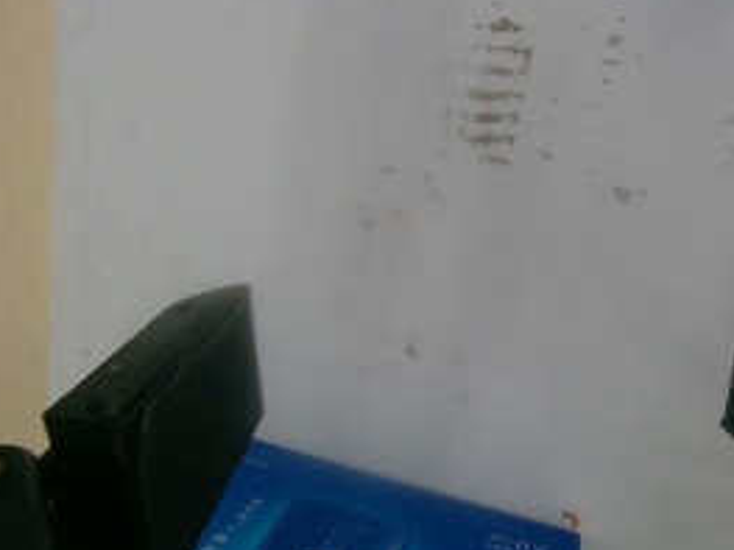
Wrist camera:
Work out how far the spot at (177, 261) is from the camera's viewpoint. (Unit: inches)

15.1 in

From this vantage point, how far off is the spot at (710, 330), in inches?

11.6 in

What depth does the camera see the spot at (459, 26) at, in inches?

12.2 in

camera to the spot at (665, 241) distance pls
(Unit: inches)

11.6 in

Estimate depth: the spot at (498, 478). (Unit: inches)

13.5 in

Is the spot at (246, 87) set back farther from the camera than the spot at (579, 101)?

yes

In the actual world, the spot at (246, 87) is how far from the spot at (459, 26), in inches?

4.8 in

